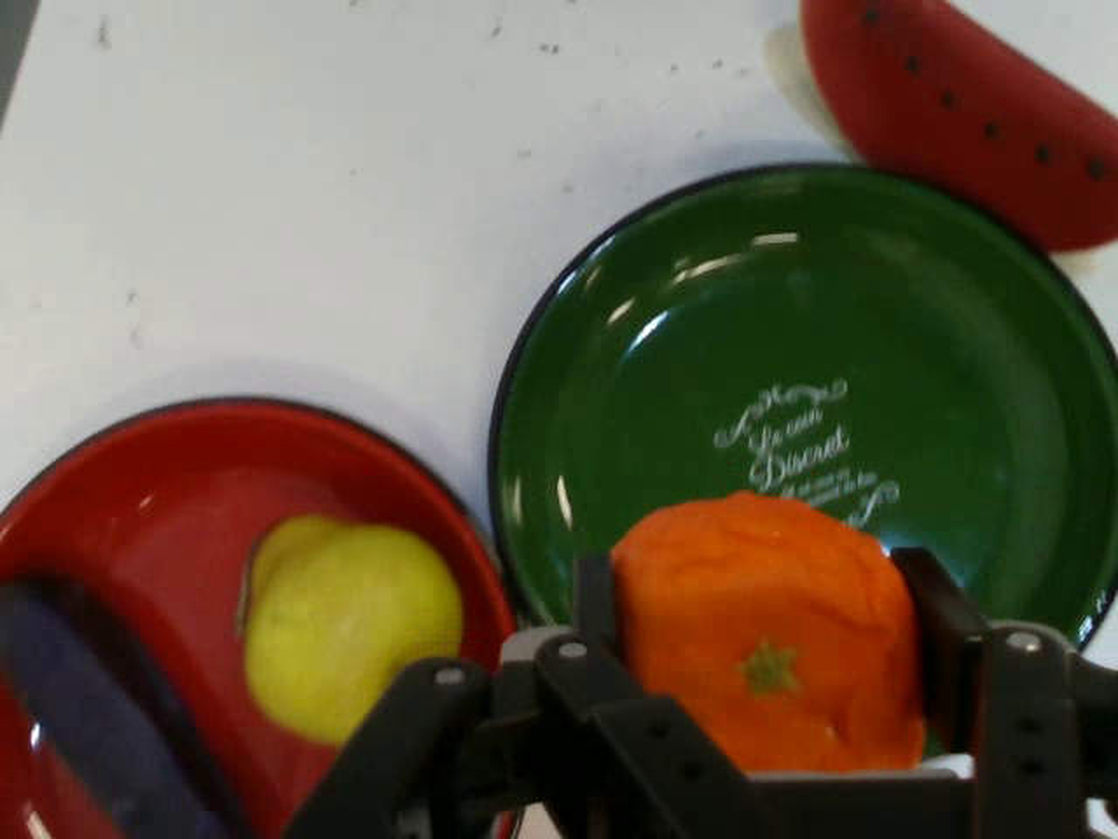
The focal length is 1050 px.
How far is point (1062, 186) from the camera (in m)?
0.356
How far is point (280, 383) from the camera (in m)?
0.449
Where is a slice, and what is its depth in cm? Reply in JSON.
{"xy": [963, 104], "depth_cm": 37.1}
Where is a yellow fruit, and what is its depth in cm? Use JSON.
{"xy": [350, 621], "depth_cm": 35.7}
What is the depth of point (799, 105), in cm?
43.1
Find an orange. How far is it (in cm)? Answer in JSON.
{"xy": [769, 630], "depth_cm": 15.6}
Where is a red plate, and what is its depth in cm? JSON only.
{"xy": [140, 523], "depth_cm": 44.3}
